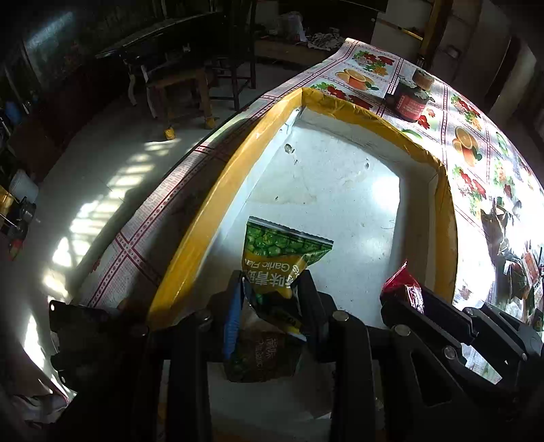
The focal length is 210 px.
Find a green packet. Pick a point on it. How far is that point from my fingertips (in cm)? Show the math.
Where the fingertips would meet: pixel (269, 278), depth ≈ 13.1 cm
Green packet: pixel (278, 252), depth ≈ 11.5 cm
Forward = object depth − fingertip depth = 11.5 − 13.1 = -1.6 cm
Right of the fingertips ≈ 0.5 cm
Down from the fingertips ≈ -1.9 cm
Distance = √(forward² + right² + down²) = √((-1.6)² + 0.5² + (-1.9)²) = 2.5 cm
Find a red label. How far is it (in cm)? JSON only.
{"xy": [408, 108], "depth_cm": 23.5}
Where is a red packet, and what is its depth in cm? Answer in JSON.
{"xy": [403, 286], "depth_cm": 9.7}
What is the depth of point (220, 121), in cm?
133.5
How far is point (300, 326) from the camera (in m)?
0.099
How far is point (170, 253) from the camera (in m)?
0.151
